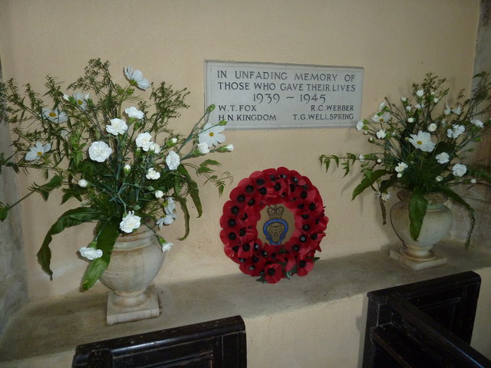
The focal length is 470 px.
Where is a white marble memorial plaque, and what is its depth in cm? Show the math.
Location: (283, 95)
Edges: (206, 92), (360, 98)
Apparent size = √((360 − 206)² + (98 − 92)²) = 154 px
Actual size ≈ 58.0 cm
Depth = focal length × actual size / apparent size = 470 × 58.0 / 154 = 177.0 cm
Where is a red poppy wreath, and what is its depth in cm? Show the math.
Location: (274, 228)
Edges: (265, 282), (283, 167)
Apparent size = √((283 − 265)² + (282 − 167)²) = 116 px
Actual size ≈ 43.8 cm
Depth = focal length × actual size / apparent size = 470 × 43.8 / 116 = 177.5 cm
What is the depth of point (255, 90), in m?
1.732
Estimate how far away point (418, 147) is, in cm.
173.7
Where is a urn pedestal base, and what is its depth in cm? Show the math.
Location: (416, 262)
Edges: (390, 256), (444, 264)
Apparent size = √((444 − 390)² + (264 − 256)²) = 55 px
Actual size ≈ 22.0 cm
Depth = focal length × actual size / apparent size = 470 × 22.0 / 55 = 188.0 cm
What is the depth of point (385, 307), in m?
1.530
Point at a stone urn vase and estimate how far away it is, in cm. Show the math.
Location: (133, 277)
Edges: (125, 321), (143, 224)
Apparent size = √((143 − 125)² + (321 − 224)²) = 99 px
Actual size ≈ 31.7 cm
Depth = focal length × actual size / apparent size = 470 × 31.7 / 99 = 150.5 cm
